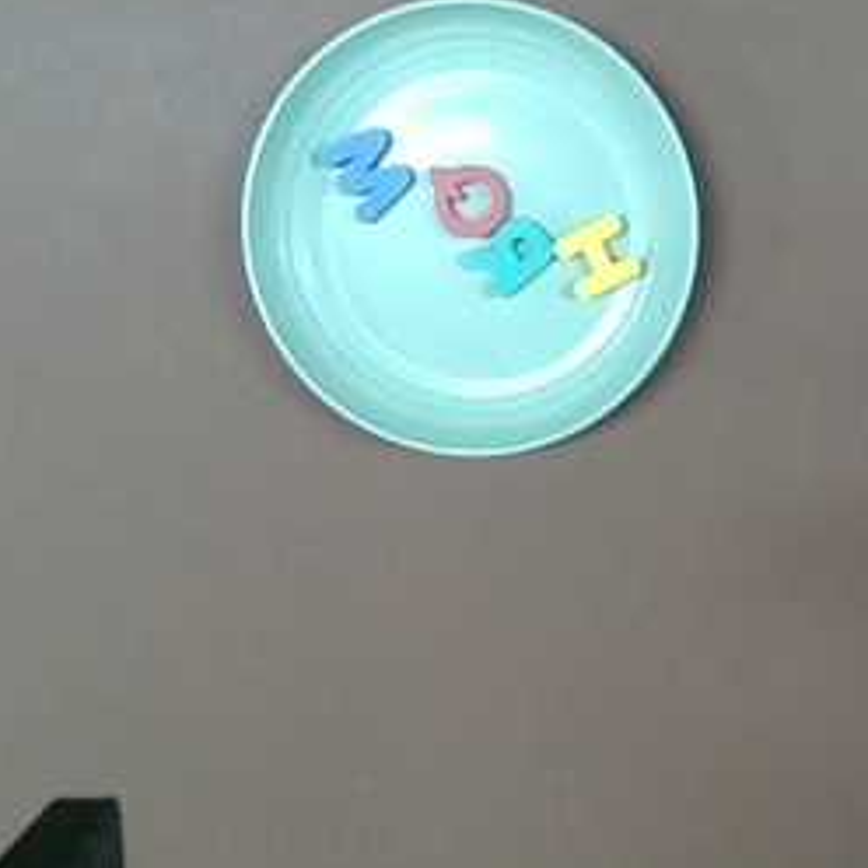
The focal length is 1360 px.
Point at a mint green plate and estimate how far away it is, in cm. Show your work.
Location: (397, 330)
Edge pixels: (243, 225), (698, 225)
Size in the image = 698 - 243 = 455 px
Physical size: about 19.9 cm
Distance from the camera = focal length * physical size / size in the image = 1360 * 19.9 / 455 = 59.5 cm
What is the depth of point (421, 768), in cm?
65.3
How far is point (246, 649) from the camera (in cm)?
64.6
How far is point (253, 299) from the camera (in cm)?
62.2
